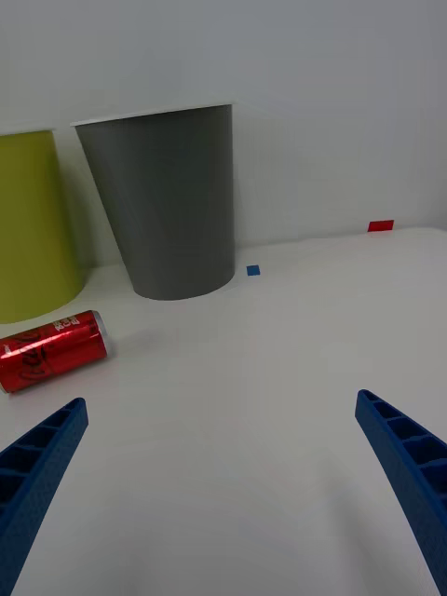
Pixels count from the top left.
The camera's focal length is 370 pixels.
Estimate the real-world distance between the red can @ (50, 350) and the gray bin @ (168, 205). 20.5 cm.
i need the depth for the gray bin @ (168, 205) 42.8 cm.
As seen in the photo, which lies farther from the camera: the red can or the light green bin @ (33, 227)? The light green bin.
The gray bin @ (168, 205): how wide? 16.6 cm.
